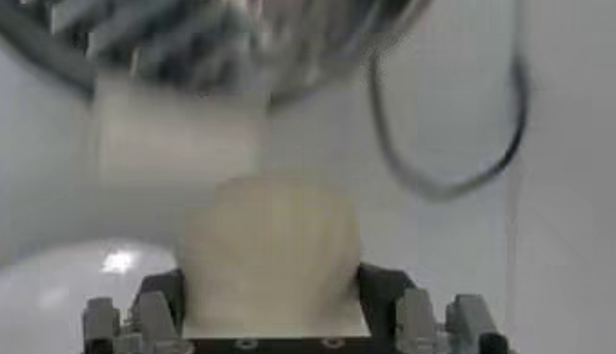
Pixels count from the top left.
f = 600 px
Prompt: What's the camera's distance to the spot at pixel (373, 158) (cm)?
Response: 54.5 cm

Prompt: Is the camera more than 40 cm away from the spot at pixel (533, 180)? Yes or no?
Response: yes

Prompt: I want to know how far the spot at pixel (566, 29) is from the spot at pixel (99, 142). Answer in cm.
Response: 50.5 cm

